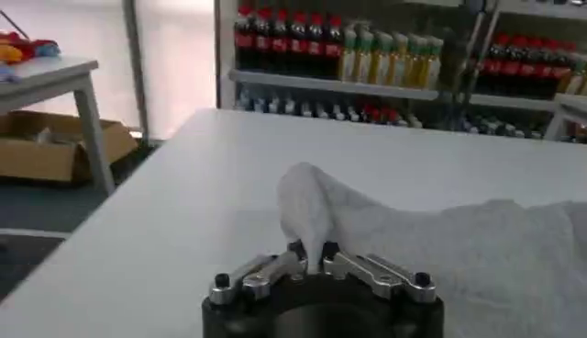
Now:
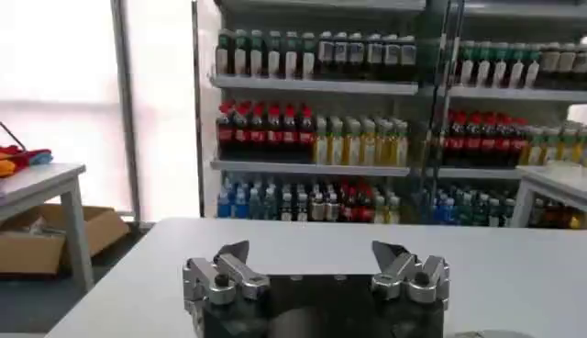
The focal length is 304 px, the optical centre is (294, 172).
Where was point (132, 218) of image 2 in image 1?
[140, 133]
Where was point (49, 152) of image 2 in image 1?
[55, 44]
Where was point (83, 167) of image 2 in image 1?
[95, 63]
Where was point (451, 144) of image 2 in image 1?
[488, 67]
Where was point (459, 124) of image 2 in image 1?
[499, 46]
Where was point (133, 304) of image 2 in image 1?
[192, 179]
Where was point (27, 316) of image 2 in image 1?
[49, 218]
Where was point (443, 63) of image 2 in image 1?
out of view
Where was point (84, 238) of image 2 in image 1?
[101, 140]
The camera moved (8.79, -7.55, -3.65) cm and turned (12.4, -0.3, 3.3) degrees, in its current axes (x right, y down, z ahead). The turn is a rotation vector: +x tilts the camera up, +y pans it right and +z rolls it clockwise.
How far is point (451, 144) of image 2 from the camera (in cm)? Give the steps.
Same point in image 1: (488, 67)
Lens distortion: small
With the camera's turn undone = (488, 67) rotated by (-12.4, 0.3, -3.3) degrees = (476, 126)
Parallax in x = 476 - 451 = 25 px
Pixels from centre = 476 - 294 = 182 px
Depth = (focal length * move right - pixels from centre * move ahead) / parallax = (304 * 8.79 - 182 * (-3.65)) / 25 = (2672.16 - (-664.3)) / 25 = 3336.46 / 25 = 133.5 cm
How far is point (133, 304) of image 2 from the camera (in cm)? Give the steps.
Same point in image 1: (192, 179)
Lens distortion: small
With the camera's turn undone = (192, 179) rotated by (-12.4, 0.3, -3.3) degrees = (193, 252)
Parallax in x = 193 - 133 = 60 px
Pixels from centre = 193 - 294 = -101 px
Depth = (focal length * move right - pixels from centre * move ahead) / parallax = (304 * 8.79 - (-101) * (-3.65)) / 60 = (2672.16 - 368.65) / 60 = 2303.51 / 60 = 38.4 cm
